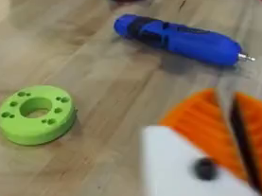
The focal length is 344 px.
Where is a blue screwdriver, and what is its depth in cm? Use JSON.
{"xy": [180, 39], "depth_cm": 50.2}
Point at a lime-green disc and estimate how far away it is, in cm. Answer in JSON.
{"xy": [36, 114], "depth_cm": 42.2}
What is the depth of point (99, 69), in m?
0.501
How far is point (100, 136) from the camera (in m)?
0.394
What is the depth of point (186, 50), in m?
0.501
